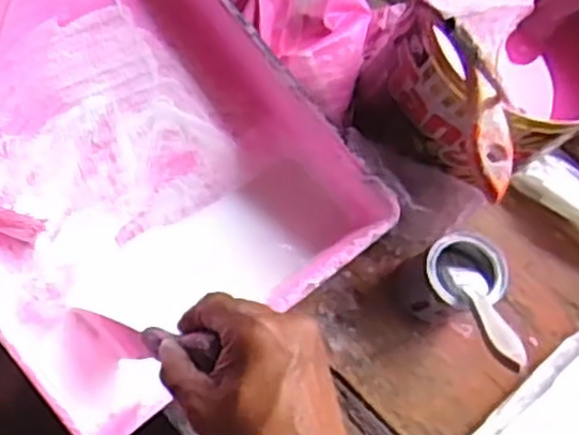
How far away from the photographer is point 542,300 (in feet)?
2.13

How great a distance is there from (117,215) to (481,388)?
0.31 meters

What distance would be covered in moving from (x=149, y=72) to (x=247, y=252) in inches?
6.26

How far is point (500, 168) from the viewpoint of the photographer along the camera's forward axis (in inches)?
18.57

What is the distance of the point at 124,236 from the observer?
1.760 ft

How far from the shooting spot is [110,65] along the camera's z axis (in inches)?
21.33

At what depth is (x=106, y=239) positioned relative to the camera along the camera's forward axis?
1.734ft

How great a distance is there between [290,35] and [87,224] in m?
0.24

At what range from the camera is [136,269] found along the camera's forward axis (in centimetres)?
53.7

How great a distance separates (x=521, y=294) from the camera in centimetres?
65.2

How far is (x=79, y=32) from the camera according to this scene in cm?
53.6

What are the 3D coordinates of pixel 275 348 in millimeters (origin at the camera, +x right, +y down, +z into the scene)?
(-8, 61, 342)

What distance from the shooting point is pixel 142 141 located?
54.5cm

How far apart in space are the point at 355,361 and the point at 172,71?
0.27 metres

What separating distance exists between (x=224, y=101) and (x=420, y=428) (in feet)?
0.96

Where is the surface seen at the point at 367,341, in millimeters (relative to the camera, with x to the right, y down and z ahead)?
(56, 98, 604)

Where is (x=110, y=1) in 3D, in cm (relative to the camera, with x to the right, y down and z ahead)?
(-13.8, -16.8, 54.5)
